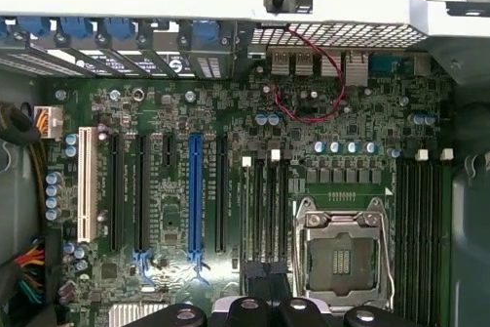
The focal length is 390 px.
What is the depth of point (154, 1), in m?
0.153
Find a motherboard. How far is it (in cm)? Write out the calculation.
Pixel: (185, 183)
Opposite edges: (47, 213), (445, 194)
Apparent size = √((445 − 47)² + (213 − 194)²) = 398 px
Actual size ≈ 31.5 cm
Depth = focal length × actual size / apparent size = 390 × 31.5 / 398 = 30.9 cm
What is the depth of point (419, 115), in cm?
30.8
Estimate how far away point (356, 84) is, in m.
0.281
